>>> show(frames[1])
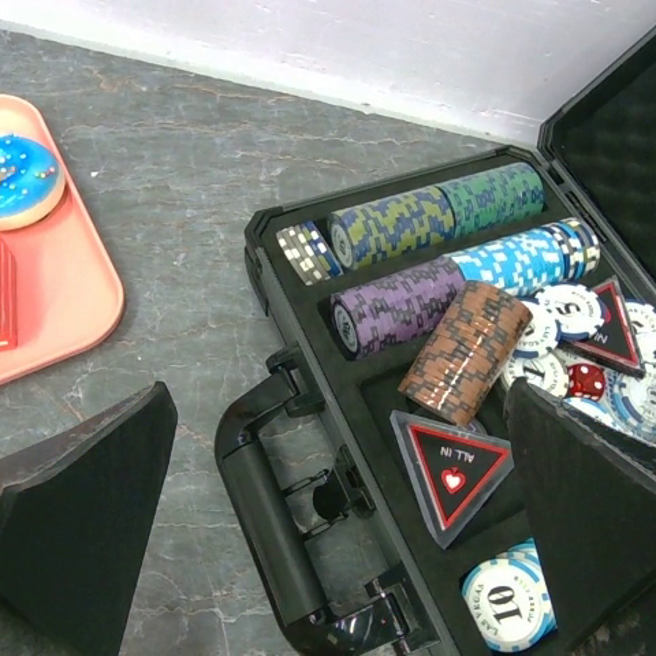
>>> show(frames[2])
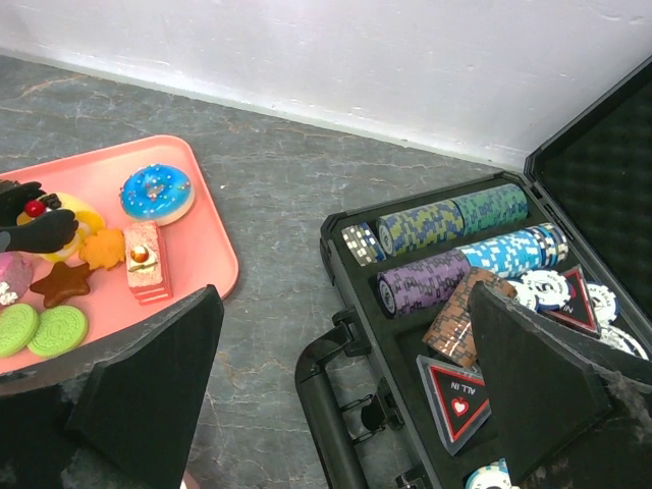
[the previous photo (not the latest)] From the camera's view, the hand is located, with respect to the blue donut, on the right.
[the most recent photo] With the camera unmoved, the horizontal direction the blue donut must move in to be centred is right.
